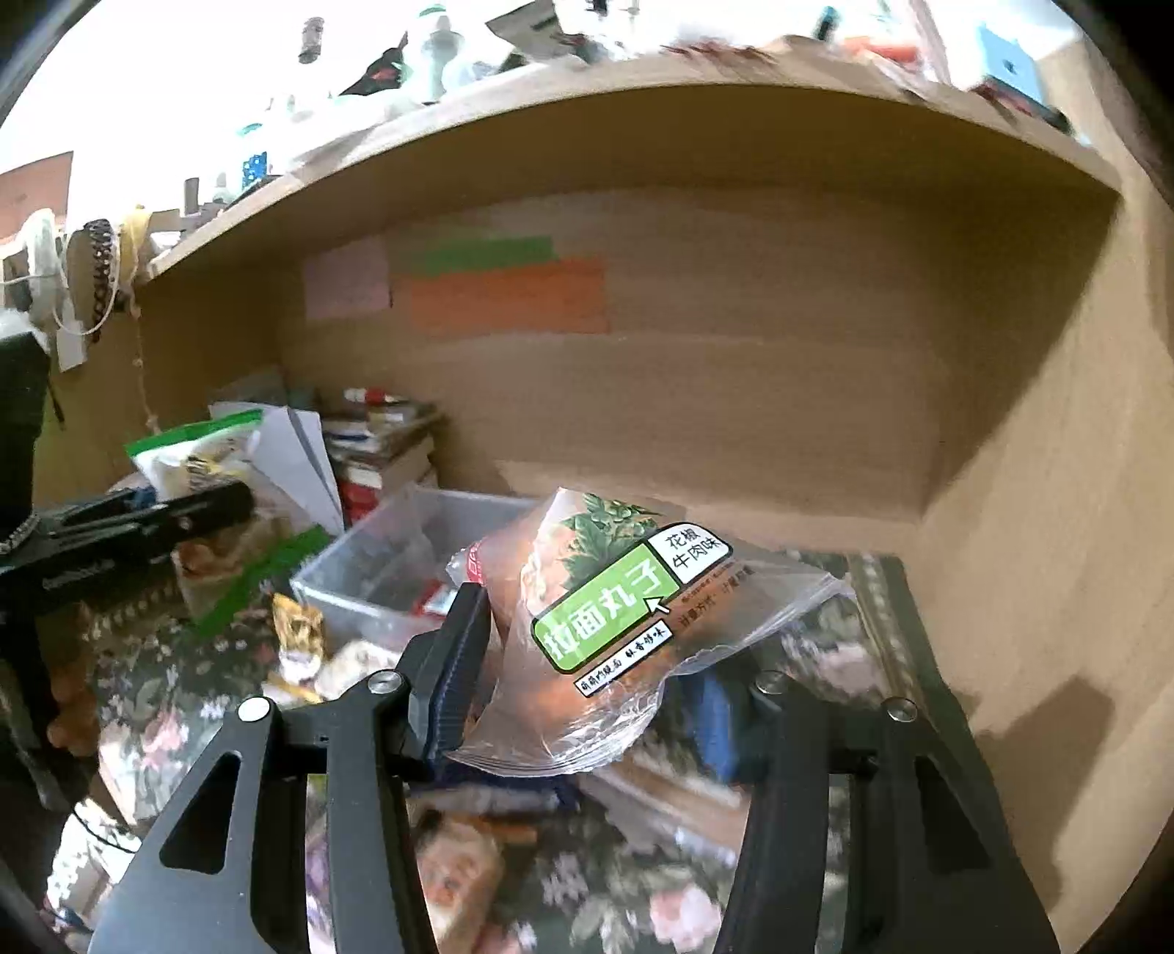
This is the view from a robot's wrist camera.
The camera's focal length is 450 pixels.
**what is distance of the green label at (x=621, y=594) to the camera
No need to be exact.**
9 cm

